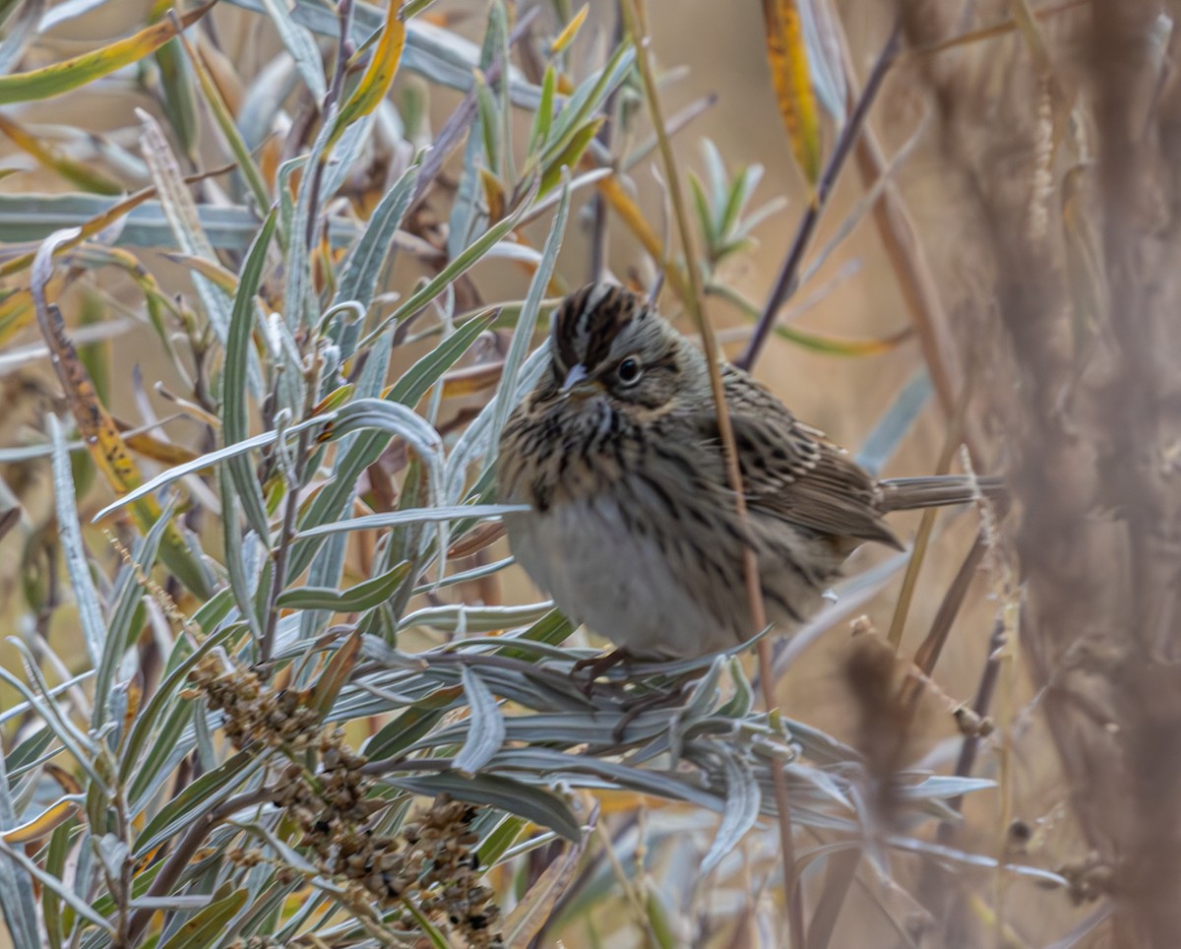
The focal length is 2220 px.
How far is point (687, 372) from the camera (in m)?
0.467
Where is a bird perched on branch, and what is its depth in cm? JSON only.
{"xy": [674, 489], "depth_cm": 43.0}
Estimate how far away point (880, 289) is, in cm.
53.1
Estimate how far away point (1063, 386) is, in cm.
25.1
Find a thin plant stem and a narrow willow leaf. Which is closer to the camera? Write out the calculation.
Thin plant stem: at (817, 205), depth ~ 45.2 cm
Narrow willow leaf: at (104, 423), depth ~ 36.9 cm
Depths: 36.9 < 45.2
Closer: narrow willow leaf
